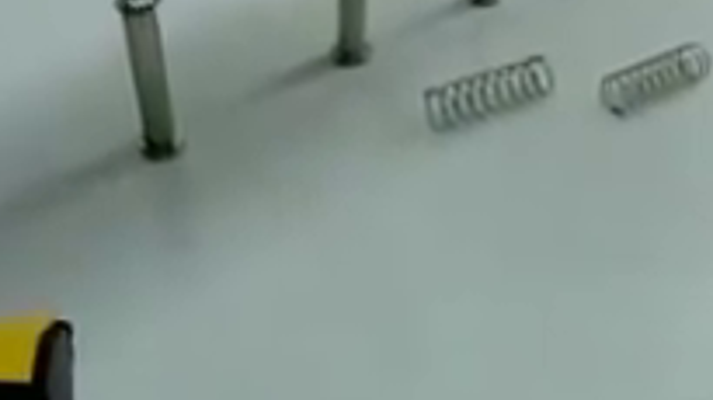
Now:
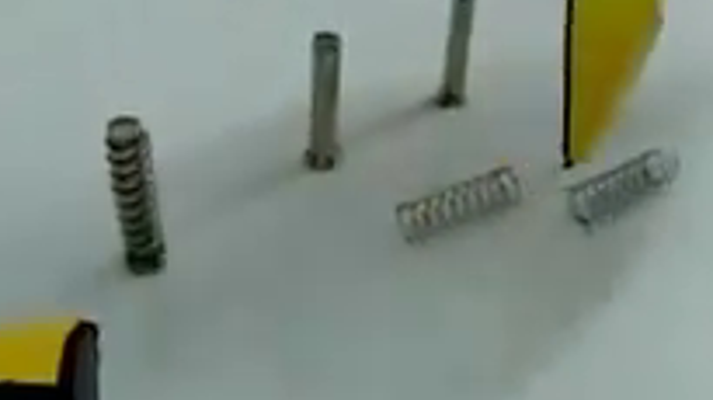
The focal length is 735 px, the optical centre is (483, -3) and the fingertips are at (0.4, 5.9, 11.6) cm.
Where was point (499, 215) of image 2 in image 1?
[530, 105]
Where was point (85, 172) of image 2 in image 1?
[103, 74]
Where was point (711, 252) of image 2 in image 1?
out of view
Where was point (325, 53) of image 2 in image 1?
out of view
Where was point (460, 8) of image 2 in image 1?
out of view
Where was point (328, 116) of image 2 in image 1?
[356, 12]
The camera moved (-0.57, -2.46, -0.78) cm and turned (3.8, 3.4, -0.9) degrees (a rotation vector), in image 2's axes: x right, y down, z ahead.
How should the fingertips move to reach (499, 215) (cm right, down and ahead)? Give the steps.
In image 1: (530, 105)
Lens distortion: too large to triangulate
Depth ≈ 28.1 cm
Right of the camera ≈ 0.6 cm
Down from the camera ≈ 8.6 cm
Offset = (right, down, depth) - fingertips = (0.6, 8.6, 28.1) - (0.4, 5.9, 11.6) = (0.2, 2.7, 16.5) cm
Between the fingers? no
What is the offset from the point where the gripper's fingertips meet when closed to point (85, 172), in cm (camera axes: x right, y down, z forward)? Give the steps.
In image 1: (103, 74)
Lens distortion: too large to triangulate
Depth ≈ 26.3 cm
Right of the camera ≈ -16.3 cm
Down from the camera ≈ 7.1 cm
Offset = (right, down, depth) - fingertips = (-16.3, 7.1, 26.3) - (0.4, 5.9, 11.6) = (-16.7, 1.2, 14.7) cm
Between the fingers? no
